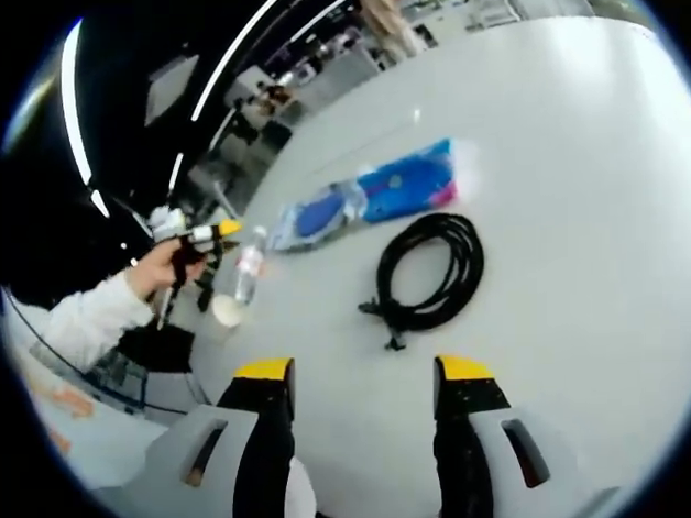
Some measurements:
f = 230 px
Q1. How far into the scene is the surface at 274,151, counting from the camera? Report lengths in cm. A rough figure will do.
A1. 351 cm, roughly.

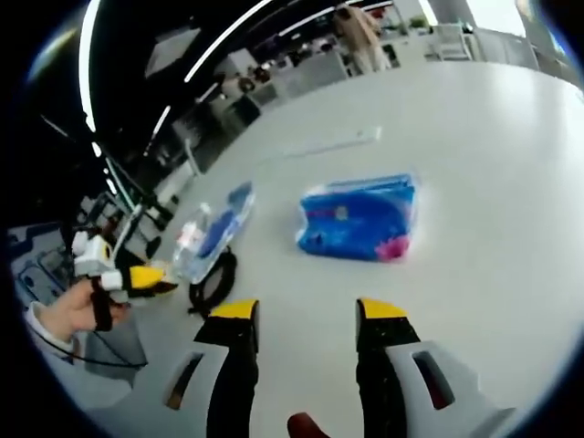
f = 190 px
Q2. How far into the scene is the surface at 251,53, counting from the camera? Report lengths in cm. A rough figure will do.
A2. 267 cm, roughly.

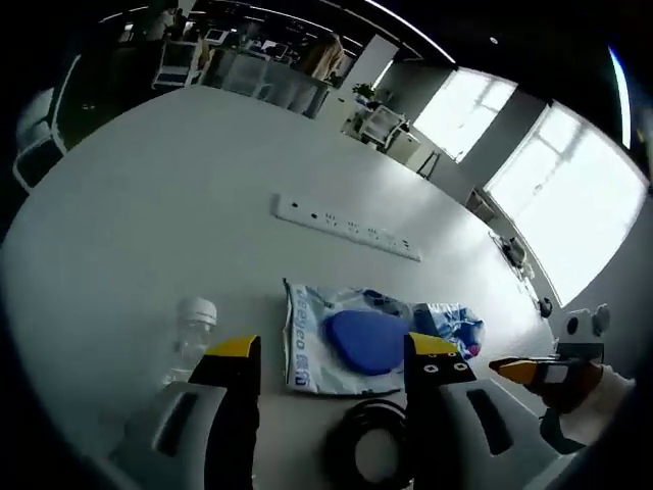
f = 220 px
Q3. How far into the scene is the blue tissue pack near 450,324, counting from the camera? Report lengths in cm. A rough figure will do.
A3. 27 cm, roughly.

